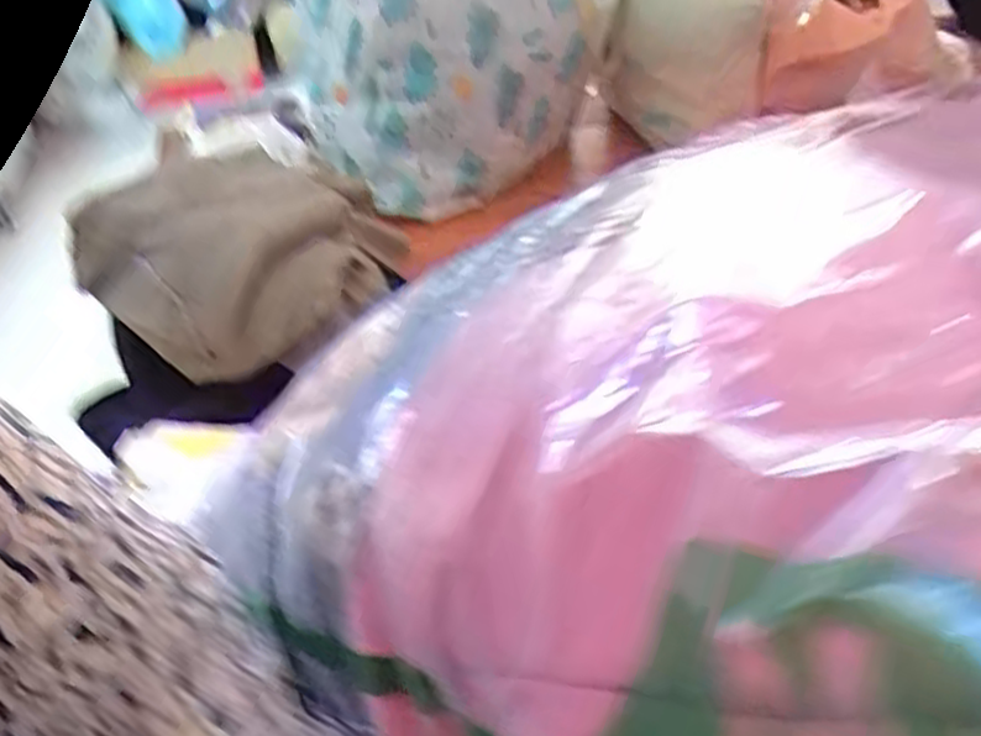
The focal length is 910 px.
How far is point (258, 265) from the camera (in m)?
0.932
